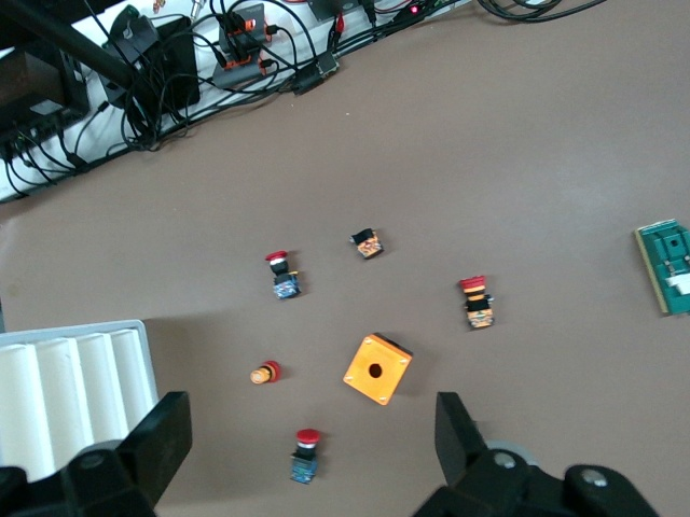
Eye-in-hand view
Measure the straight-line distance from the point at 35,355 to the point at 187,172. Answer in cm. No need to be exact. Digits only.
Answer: 39
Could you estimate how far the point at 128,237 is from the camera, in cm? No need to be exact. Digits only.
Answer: 83
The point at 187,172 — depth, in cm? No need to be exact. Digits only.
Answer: 80
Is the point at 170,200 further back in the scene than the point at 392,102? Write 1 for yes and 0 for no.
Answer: 1
